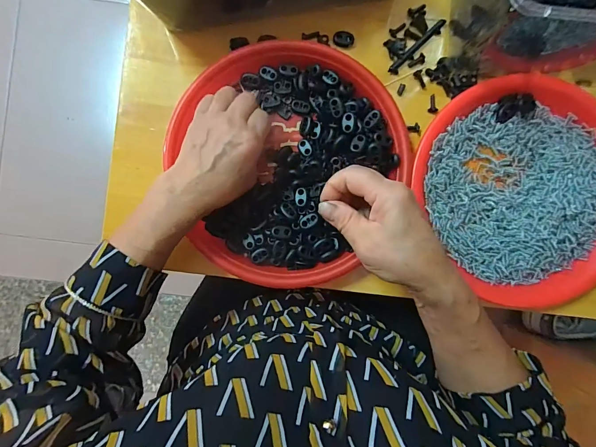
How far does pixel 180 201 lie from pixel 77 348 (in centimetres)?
13.9

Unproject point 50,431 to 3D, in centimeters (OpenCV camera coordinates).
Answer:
(-15.7, 13.2, 22.0)

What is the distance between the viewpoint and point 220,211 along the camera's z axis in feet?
1.17

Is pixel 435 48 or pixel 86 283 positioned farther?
pixel 435 48

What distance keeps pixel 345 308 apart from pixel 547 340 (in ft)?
2.14

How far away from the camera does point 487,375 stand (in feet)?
0.94

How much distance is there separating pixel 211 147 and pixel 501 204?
0.971 feet

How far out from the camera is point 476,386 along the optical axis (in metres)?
0.29

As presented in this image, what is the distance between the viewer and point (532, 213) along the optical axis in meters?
0.35

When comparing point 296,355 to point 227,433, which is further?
point 296,355

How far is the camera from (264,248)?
0.36 meters

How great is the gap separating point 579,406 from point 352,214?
2.317 feet

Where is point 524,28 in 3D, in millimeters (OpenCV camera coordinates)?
(223, -191, 342)

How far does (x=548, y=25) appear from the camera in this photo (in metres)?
0.34

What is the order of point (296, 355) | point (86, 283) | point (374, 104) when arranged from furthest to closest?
point (374, 104)
point (86, 283)
point (296, 355)

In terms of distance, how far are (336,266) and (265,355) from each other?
0.13 metres

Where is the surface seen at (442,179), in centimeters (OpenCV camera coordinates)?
(14.7, -4.5, 35.6)

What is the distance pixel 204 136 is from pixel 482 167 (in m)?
0.28

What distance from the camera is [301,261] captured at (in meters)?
0.35

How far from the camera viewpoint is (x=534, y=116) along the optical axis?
0.36 m

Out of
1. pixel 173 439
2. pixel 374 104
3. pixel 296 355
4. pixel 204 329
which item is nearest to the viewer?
pixel 173 439

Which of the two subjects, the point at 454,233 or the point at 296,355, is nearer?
the point at 296,355

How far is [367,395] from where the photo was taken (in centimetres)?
23.5
